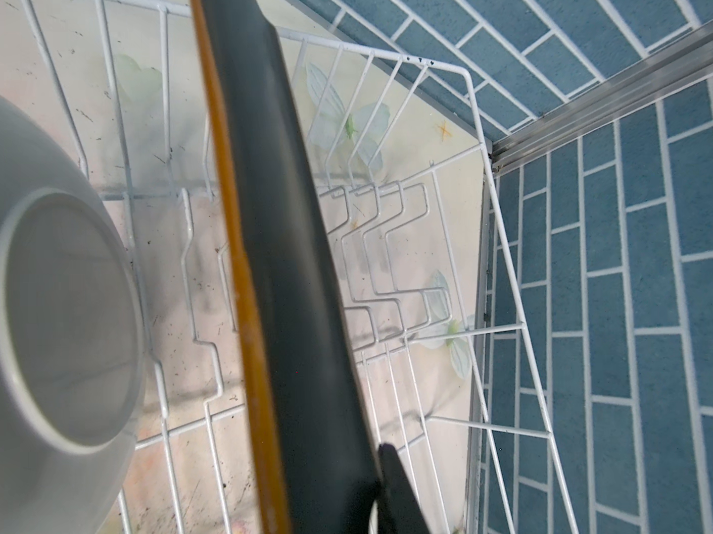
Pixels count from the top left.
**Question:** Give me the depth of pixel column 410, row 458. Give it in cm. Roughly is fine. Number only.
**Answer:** 33

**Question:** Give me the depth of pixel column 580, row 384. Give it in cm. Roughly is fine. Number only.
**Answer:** 37

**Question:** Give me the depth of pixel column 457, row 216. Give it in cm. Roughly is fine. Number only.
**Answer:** 43

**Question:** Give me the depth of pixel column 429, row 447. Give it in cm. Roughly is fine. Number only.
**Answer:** 31

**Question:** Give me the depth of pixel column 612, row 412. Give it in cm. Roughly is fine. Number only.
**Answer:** 34

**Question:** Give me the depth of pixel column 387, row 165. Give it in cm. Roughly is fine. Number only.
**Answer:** 38

